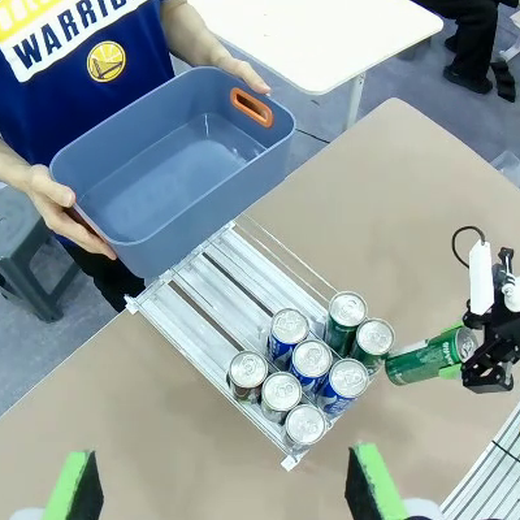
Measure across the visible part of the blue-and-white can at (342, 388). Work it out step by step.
Actual size ~ 4.6 cm
Endpoints: (329, 375), (354, 400)
Size in the image = sqrt((354 - 329)**2 + (400 - 375)**2) = 35 px
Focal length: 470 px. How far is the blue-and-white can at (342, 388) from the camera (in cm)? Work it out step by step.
Distance from the camera = focal length * actual size / size in the image = 470 * 4.6 / 35 = 61.8 cm
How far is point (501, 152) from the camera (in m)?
2.00
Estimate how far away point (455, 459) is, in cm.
66.1
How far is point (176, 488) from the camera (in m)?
0.67
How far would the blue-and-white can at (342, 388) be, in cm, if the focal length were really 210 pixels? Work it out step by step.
Distance from the camera = focal length * actual size / size in the image = 210 * 4.6 / 35 = 27.6 cm
